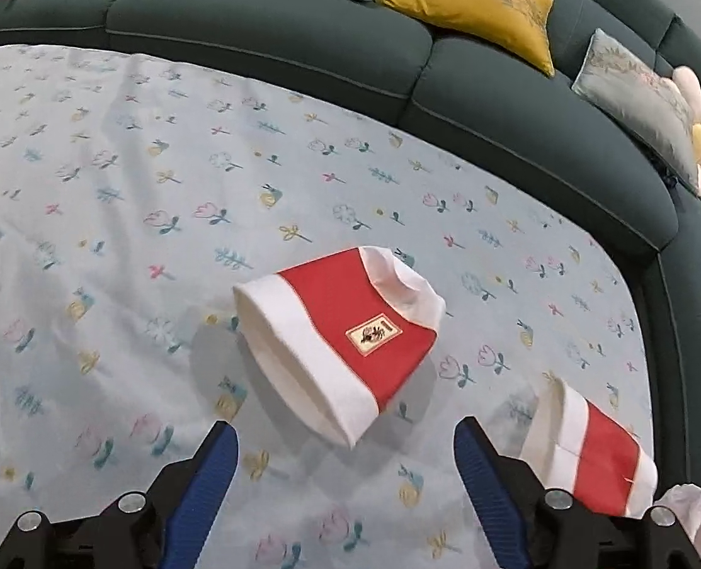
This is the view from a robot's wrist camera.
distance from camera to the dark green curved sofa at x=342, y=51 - 621 mm
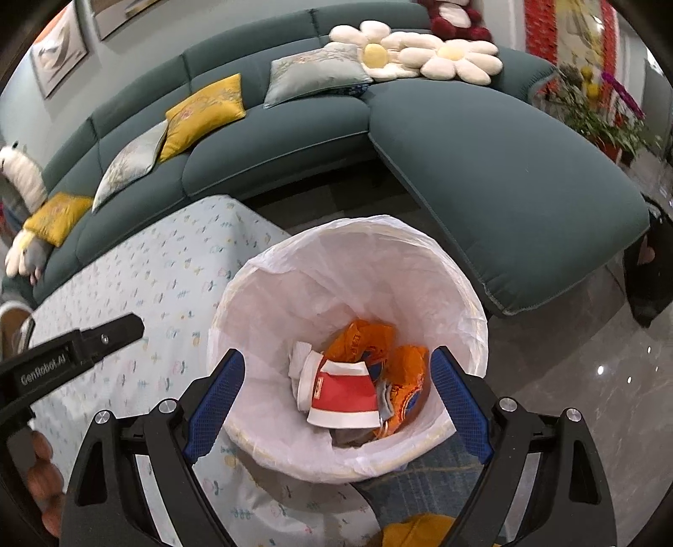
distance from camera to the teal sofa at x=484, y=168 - 423 mm
